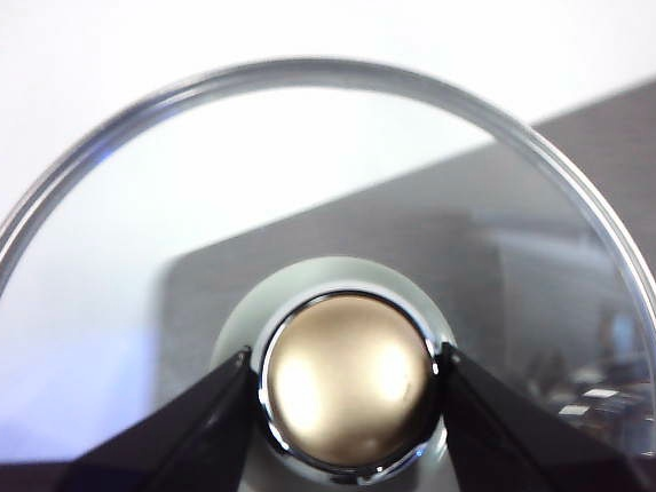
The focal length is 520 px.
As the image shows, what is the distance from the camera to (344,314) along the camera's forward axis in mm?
117

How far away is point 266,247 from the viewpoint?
2.438 ft

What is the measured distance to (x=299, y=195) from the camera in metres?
0.735

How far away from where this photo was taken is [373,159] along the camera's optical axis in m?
0.725

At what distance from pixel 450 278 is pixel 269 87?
1.533 ft

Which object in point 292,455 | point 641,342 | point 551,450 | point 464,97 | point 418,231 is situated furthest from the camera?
point 418,231

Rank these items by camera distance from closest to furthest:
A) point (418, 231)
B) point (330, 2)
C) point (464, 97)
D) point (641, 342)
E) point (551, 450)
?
point (551, 450), point (641, 342), point (464, 97), point (330, 2), point (418, 231)

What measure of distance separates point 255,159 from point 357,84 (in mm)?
493

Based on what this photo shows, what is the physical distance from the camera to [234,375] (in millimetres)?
110

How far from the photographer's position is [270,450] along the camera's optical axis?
0.125 m

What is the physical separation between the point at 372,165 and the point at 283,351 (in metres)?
0.631

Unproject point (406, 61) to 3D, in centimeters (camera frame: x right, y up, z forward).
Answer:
(10.4, 24.4, 68.9)

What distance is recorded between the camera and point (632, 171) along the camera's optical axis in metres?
0.662

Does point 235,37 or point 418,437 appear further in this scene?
point 235,37

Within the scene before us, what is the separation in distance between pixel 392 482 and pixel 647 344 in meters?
0.105

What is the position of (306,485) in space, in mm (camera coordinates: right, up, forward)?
(-5, -56, 121)

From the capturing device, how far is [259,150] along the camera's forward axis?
27.09 inches

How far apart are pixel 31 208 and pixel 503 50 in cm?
64.4

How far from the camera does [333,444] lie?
0.109m

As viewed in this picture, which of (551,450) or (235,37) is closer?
(551,450)

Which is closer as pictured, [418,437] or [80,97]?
[418,437]

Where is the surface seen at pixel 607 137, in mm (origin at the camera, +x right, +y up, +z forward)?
(388, 150, 714)

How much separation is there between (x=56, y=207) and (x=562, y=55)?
68.9cm
